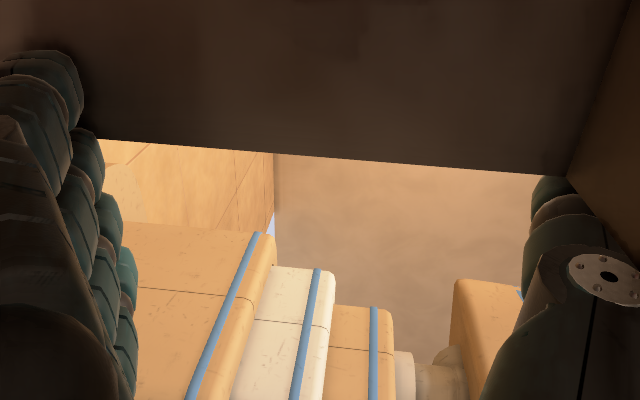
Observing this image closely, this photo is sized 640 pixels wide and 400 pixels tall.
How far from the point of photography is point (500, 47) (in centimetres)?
13.5

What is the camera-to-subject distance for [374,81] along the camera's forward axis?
145mm

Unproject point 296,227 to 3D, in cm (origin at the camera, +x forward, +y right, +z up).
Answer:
(340.1, -18.3, -21.5)

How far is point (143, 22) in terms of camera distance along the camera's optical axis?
0.14 meters

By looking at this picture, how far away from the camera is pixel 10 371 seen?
0.143 feet

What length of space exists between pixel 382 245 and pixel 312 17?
3.33 metres

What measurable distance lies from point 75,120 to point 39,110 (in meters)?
0.04

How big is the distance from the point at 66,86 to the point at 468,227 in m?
3.32

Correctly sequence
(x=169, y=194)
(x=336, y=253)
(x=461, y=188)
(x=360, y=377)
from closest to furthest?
(x=360, y=377)
(x=169, y=194)
(x=461, y=188)
(x=336, y=253)

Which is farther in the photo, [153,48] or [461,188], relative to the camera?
[461,188]

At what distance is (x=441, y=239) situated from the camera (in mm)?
3310

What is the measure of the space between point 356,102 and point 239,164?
212.6 centimetres

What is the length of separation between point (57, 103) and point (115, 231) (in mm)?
63

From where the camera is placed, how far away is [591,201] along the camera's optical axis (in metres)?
0.14

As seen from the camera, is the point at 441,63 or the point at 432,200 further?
the point at 432,200

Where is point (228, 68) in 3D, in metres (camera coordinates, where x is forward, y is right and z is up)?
(0.148, -0.031, 0.045)

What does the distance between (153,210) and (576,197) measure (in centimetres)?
130.1

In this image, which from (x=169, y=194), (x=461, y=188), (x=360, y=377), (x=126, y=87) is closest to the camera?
(x=126, y=87)

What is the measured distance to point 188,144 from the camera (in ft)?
0.54

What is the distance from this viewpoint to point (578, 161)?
0.15 metres

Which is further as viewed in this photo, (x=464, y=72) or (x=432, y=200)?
(x=432, y=200)

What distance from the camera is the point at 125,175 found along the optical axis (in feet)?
2.46

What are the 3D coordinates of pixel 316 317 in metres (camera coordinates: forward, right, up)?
(0.595, -0.005, -0.161)
